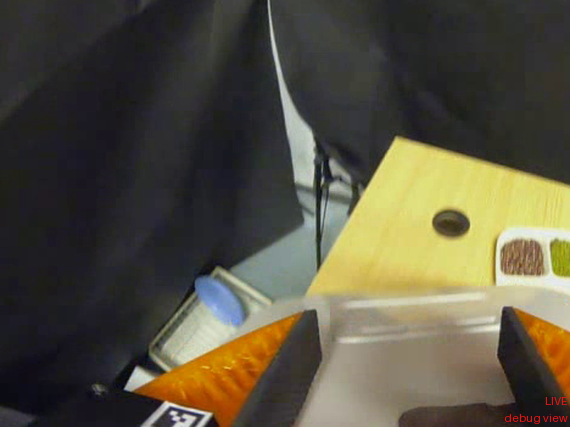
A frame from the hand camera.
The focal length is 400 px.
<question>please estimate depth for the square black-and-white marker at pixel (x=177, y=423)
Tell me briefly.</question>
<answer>Looks like 7.8cm.</answer>
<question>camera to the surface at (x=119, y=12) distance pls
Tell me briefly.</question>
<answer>Roughly 42.5cm from the viewpoint.</answer>
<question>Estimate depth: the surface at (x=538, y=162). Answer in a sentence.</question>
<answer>The surface at (x=538, y=162) sits about 49.7cm away.</answer>
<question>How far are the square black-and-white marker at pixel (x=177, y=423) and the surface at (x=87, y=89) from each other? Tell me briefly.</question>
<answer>About 48.9cm, straight-line.</answer>
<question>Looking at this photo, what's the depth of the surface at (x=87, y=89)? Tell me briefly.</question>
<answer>44.2cm.</answer>
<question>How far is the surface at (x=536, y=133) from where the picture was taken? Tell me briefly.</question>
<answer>Looks like 46.1cm.</answer>
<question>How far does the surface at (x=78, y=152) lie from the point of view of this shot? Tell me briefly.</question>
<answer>Somewhere near 47.5cm.</answer>
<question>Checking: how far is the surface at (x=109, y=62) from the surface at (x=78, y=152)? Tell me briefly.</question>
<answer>Estimated: 13.8cm.</answer>
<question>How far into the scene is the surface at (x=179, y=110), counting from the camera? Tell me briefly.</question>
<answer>Maybe 61.2cm.</answer>
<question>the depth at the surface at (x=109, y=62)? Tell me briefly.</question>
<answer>About 45.4cm from the camera.</answer>
